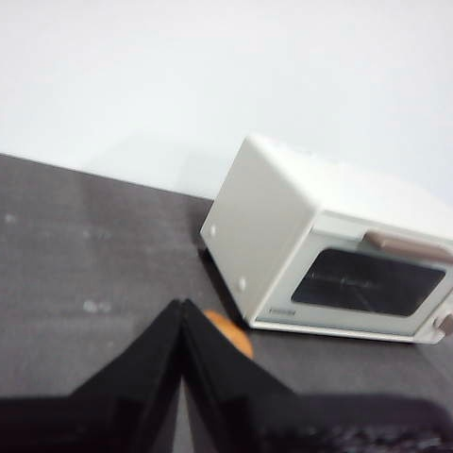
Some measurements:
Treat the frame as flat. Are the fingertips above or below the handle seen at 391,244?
The fingertips appear below the handle seen at 391,244 in the frame.

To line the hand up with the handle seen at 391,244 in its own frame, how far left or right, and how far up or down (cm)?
It's 23 centimetres right and 12 centimetres down in the gripper's frame.

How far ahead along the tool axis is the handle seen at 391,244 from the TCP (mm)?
Still 339 millimetres.

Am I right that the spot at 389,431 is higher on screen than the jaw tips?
No.

